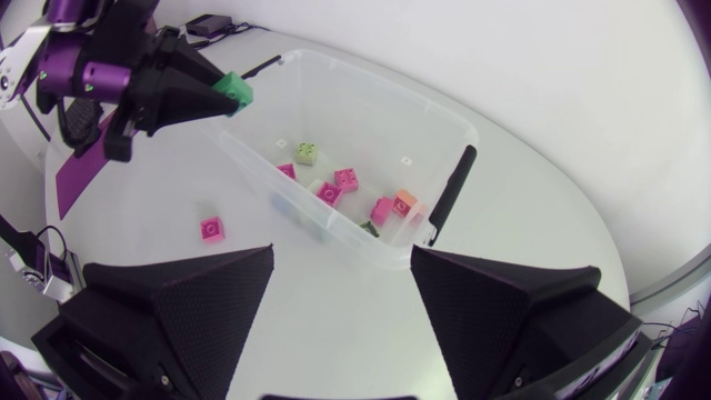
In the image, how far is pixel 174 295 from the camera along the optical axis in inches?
1.74

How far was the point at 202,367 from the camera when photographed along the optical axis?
0.049 meters

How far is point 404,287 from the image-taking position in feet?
1.074

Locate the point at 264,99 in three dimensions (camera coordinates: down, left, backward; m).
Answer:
(-0.124, 0.113, -0.329)

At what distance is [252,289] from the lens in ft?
0.280

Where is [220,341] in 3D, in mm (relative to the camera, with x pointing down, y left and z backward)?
(48, 39, -61)

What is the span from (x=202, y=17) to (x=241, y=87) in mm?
1057

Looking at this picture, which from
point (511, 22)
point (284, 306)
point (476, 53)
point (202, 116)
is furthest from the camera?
point (476, 53)

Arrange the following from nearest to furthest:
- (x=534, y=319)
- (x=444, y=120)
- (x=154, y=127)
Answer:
(x=534, y=319) < (x=154, y=127) < (x=444, y=120)

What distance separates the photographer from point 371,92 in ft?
1.015

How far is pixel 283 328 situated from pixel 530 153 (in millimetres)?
624

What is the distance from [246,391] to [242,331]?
28.3 cm

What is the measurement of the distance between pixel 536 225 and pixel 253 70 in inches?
21.59

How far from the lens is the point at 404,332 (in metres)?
0.292

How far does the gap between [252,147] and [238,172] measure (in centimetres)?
8.1

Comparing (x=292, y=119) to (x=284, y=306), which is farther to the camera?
(x=292, y=119)

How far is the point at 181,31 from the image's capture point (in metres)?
0.851

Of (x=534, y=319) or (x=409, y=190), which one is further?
(x=409, y=190)

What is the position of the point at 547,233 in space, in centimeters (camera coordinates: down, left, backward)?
(9.2, -39.8, -37.6)

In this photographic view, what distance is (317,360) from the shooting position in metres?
0.268

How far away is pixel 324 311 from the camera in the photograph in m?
0.306

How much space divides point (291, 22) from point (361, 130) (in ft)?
2.009

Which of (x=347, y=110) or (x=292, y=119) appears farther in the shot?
(x=292, y=119)
